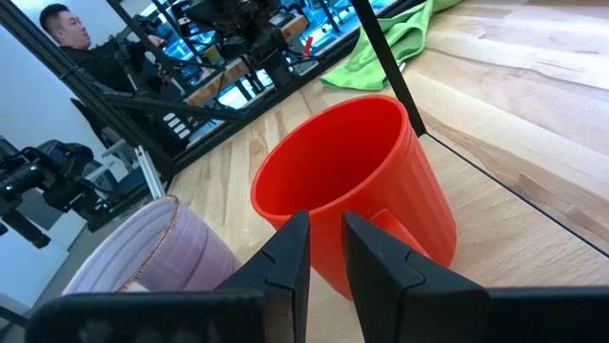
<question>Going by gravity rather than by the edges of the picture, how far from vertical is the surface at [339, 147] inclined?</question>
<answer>10°.</answer>
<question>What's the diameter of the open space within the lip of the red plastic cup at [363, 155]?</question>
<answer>8.0 cm.</answer>
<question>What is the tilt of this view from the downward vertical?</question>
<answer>62°.</answer>
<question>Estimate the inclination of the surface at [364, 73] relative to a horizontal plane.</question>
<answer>8°.</answer>
